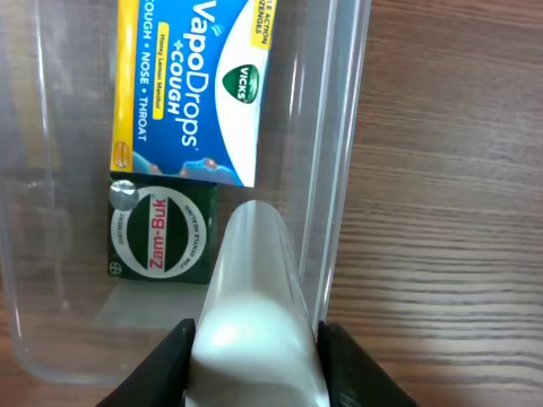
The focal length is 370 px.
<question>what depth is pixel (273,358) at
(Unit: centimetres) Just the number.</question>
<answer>8</answer>
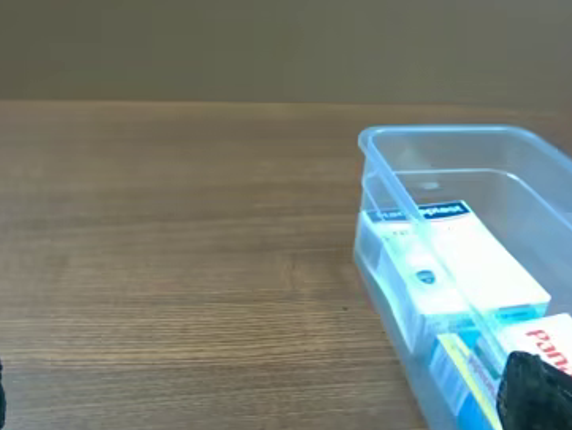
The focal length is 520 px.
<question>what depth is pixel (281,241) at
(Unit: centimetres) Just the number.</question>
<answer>40</answer>
